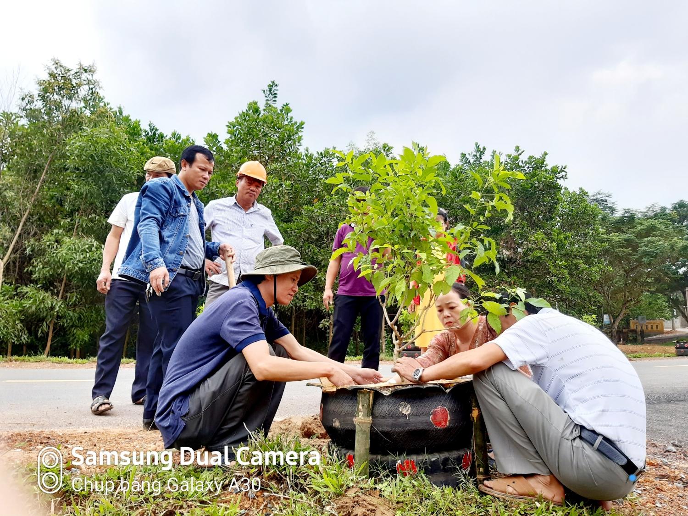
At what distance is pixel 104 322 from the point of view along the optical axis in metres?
15.8

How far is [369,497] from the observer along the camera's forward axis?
86.7 inches

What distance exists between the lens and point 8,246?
15.7 meters

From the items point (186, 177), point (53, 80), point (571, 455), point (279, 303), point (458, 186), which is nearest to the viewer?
point (571, 455)

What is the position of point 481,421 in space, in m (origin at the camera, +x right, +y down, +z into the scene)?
(0.69, 0.82, 2.62)

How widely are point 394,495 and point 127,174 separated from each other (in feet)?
49.7

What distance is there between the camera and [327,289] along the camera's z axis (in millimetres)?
4770

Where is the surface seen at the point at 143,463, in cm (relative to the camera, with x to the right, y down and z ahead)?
(-105, 107, 272)

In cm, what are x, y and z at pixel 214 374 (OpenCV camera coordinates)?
(-66, 59, 265)

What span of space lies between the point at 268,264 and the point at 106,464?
1.37 meters

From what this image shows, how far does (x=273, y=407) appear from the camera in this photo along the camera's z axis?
2.86 m

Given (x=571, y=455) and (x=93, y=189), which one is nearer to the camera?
(x=571, y=455)

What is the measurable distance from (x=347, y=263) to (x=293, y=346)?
1.43 meters

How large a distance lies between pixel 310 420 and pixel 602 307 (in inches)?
1095

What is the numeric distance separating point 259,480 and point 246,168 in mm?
2781

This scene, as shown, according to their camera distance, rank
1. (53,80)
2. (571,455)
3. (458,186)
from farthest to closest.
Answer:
(458,186) → (53,80) → (571,455)

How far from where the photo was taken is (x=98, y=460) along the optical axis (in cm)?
284

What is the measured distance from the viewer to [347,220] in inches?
119

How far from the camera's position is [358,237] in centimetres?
291

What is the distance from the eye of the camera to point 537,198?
65.6 ft

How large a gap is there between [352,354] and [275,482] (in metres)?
16.9

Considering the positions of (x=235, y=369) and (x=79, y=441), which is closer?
(x=235, y=369)

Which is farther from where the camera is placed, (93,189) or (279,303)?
(93,189)
